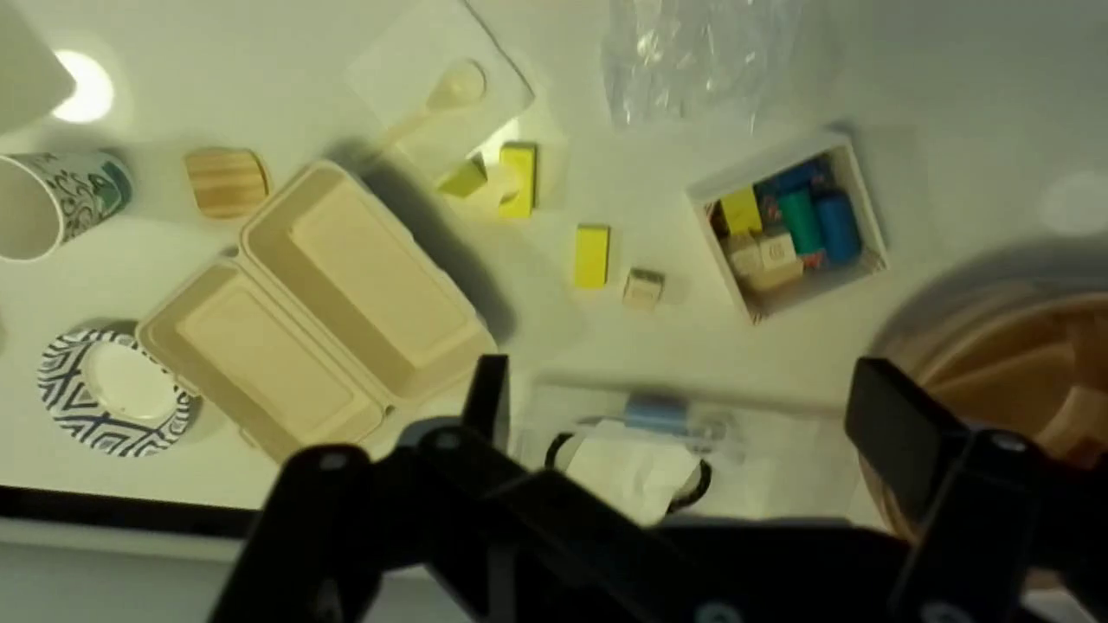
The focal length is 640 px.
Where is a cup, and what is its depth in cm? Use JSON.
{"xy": [63, 189], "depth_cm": 51.7}
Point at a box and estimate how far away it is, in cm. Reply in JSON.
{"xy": [759, 304], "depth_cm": 60.6}
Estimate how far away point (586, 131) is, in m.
0.572
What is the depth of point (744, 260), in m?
0.582
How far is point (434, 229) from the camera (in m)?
0.612
